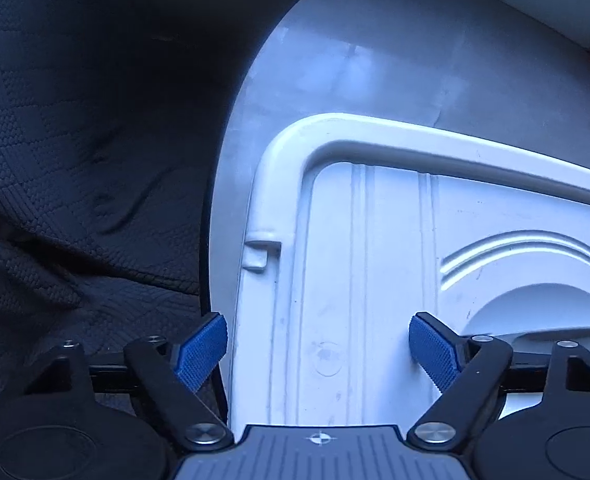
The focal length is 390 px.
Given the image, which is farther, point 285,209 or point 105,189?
point 105,189

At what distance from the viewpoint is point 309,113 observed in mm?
404

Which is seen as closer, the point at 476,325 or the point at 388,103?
the point at 476,325

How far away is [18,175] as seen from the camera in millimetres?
441

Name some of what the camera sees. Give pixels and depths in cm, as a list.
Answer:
- dark fabric chair (14,117): 42.6 cm
- white lid (368,242): 16.5 cm

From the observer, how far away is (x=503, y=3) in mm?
553

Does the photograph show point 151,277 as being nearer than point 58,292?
No

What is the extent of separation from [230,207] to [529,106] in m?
0.453

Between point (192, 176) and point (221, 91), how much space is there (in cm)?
19.6

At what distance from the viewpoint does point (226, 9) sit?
68.6 cm

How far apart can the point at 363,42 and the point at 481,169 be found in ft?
1.135

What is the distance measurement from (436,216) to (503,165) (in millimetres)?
50

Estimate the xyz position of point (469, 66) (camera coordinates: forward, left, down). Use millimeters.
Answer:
(476, -245, -245)

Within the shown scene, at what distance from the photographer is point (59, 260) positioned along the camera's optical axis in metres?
0.544

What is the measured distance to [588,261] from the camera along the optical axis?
18.0 cm

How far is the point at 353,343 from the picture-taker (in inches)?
6.02

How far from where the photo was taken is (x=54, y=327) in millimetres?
556

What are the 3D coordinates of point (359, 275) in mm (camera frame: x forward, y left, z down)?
(161, -26, 15)
